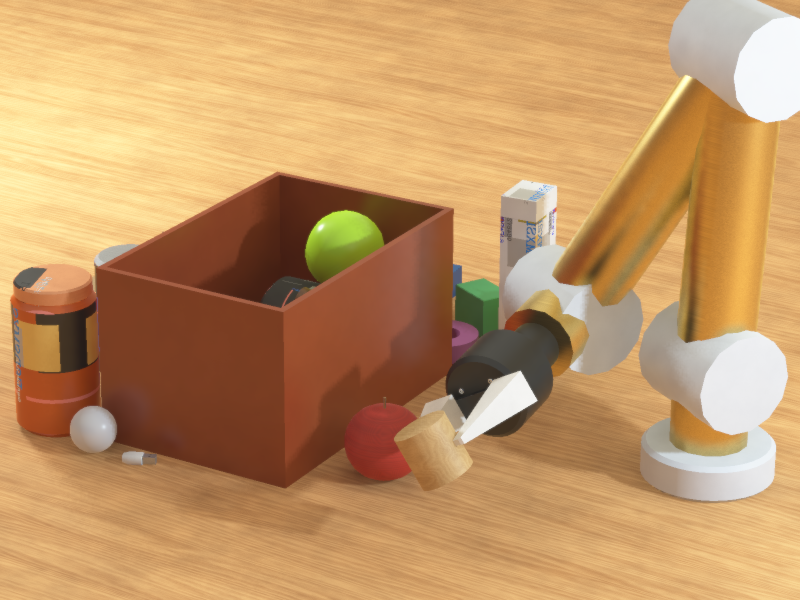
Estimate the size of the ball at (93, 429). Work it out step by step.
True size ≈ 4.2 cm
Opposite edges: (93, 406), (93, 452)
Size in pixels = 452 - 406 = 46 px
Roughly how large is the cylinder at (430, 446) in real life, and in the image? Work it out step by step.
True size ≈ 6.2 cm
Opposite edges: (415, 420), (451, 481)
Size in pixels = √((451 - 415)² + (481 - 420)²) = 71 px
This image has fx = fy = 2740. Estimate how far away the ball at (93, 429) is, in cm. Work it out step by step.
Distance from the camera = focal length · true size / size in pixels = 2740 · 4.2 / 46 = 250.2 cm
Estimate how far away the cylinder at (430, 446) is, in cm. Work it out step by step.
Distance from the camera = focal length · true size / size in pixels = 2740 · 6.2 / 71 = 239.3 cm
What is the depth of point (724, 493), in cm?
240.2
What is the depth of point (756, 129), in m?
2.308
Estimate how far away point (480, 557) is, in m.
2.312
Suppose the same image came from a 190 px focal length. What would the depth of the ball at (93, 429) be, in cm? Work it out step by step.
Distance from the camera = focal length · true size / size in pixels = 190 · 4.2 / 46 = 17.3 cm
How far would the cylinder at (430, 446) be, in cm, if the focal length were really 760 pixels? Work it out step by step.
Distance from the camera = focal length · true size / size in pixels = 760 · 6.2 / 71 = 66.4 cm
